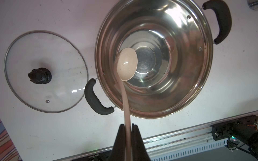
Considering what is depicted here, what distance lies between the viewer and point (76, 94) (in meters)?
0.31

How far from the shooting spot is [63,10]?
264mm

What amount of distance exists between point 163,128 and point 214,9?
1.236 feet

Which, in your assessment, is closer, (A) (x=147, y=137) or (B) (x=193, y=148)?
(A) (x=147, y=137)

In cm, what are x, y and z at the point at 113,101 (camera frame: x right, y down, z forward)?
(-3.6, 4.7, 20.8)

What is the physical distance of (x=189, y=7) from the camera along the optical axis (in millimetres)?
183

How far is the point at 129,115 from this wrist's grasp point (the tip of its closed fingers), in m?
0.01

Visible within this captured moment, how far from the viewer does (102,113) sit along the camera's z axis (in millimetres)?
204

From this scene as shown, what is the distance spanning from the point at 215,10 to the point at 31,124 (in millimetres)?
621

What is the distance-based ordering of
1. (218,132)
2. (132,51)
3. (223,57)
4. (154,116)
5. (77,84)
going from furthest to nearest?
1. (218,132)
2. (223,57)
3. (77,84)
4. (132,51)
5. (154,116)

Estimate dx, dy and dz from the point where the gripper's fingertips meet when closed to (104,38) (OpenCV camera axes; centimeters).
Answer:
(-5.5, -13.3, 10.2)

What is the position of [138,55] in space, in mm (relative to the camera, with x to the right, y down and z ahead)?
(32, -75, 305)

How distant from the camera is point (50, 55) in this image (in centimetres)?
28.2

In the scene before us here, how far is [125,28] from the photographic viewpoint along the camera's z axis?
0.783ft

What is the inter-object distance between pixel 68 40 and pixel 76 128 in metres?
0.30

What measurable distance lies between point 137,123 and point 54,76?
0.33 m

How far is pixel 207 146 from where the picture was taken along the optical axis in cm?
40.1

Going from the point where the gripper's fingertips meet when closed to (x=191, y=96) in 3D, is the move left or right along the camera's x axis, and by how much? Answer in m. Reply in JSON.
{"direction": "right", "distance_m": 0.158}

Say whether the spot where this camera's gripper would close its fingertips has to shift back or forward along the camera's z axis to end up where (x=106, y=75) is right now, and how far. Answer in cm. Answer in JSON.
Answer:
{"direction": "forward", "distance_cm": 12.7}

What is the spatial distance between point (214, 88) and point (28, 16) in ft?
2.17

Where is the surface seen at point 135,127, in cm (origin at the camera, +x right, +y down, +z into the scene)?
(0.5, 4.4, 8.8)

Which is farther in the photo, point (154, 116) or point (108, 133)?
point (108, 133)

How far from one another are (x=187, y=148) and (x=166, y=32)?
0.46 metres

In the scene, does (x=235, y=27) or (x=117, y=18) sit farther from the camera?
(x=235, y=27)

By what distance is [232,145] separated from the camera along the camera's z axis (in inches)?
15.85

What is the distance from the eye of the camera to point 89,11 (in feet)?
0.89

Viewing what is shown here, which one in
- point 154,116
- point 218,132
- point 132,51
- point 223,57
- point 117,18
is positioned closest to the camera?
point 117,18
